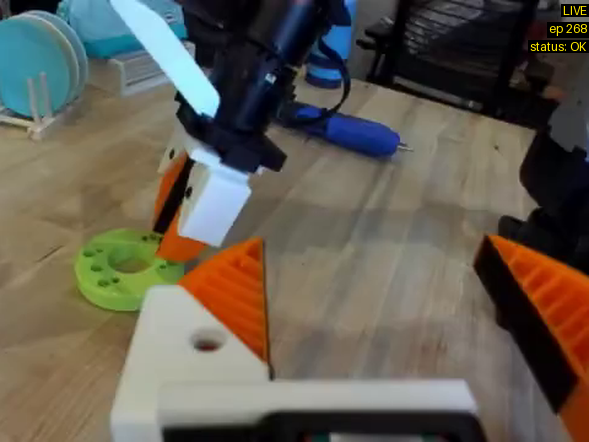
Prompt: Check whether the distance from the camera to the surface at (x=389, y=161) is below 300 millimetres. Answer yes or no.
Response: No.

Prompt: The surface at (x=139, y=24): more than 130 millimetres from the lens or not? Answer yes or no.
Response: Yes.

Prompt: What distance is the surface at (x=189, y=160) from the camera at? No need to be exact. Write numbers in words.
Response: Three hundred fifty-four millimetres.

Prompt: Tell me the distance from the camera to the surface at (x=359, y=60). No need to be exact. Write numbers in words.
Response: Two thousand fifty millimetres.

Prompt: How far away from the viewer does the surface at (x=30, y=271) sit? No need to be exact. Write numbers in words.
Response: Three hundred seventy millimetres.

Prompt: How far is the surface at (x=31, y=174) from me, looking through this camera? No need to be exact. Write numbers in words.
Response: Four hundred eighty-two millimetres.

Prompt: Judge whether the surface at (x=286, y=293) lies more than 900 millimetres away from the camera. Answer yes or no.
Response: No.

